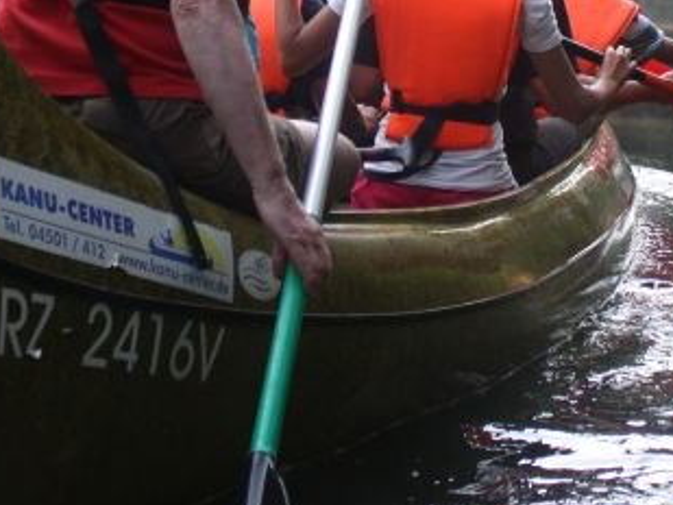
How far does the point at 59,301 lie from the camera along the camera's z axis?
9.62ft

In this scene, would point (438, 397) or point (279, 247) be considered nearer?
point (279, 247)

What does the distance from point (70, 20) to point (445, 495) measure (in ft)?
4.67

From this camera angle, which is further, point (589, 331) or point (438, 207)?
point (589, 331)

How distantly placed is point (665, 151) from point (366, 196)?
17.7 feet

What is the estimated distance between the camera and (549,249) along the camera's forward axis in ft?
17.0

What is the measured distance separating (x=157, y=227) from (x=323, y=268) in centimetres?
37

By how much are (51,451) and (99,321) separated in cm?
24

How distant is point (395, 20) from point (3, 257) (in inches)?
91.7

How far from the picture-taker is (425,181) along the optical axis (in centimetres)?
505

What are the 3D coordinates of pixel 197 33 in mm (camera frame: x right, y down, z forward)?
(-245, -385, 3001)

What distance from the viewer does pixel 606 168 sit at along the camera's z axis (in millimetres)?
6331

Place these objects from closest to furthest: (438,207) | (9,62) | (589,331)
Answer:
(9,62)
(438,207)
(589,331)

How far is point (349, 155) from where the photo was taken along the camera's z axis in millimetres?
4146

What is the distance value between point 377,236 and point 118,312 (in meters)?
1.09

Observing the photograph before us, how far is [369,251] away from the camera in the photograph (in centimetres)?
392

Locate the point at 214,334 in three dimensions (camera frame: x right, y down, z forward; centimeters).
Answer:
(-23, 15, 331)

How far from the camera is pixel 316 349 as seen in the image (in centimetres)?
372

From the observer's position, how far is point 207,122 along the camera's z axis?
3340mm

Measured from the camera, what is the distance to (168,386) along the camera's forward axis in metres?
3.25

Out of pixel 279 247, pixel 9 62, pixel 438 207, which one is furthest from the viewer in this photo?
pixel 438 207

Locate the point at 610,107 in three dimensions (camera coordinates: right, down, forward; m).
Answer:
(1.00, -0.52, 6.14)

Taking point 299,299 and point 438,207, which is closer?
point 299,299
